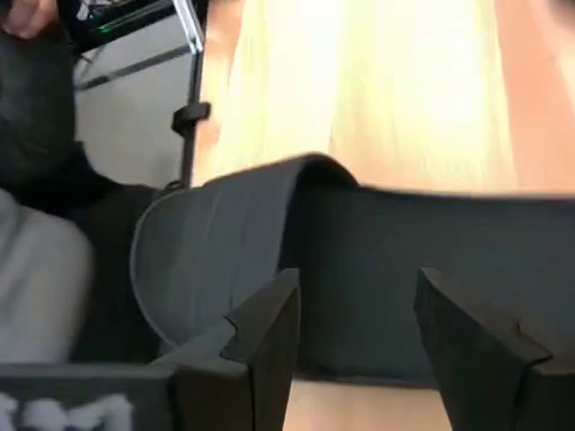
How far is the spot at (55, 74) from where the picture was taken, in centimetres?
64.9

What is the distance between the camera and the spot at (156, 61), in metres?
2.138

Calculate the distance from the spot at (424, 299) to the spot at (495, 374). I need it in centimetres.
3.1

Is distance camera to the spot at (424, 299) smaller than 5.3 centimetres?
no

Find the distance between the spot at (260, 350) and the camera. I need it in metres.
0.063

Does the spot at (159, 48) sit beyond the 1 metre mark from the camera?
yes

